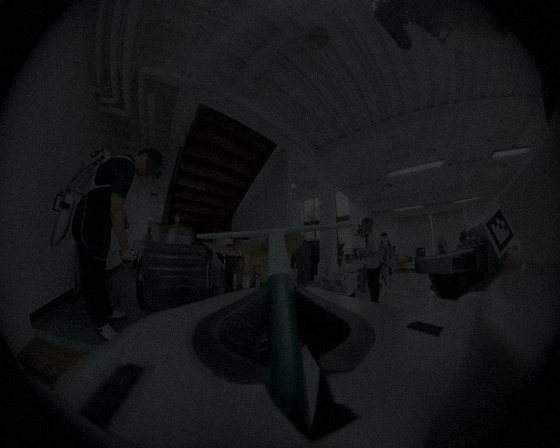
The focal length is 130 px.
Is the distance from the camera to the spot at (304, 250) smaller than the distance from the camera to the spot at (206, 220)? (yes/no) yes
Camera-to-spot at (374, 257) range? The spot at (374, 257) lies at roughly 1.91 m from the camera.
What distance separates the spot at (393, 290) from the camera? The z-distance from the camera to the spot at (393, 290) is 2.44 m.
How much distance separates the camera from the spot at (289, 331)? The spot at (289, 331) sits 0.07 m from the camera.
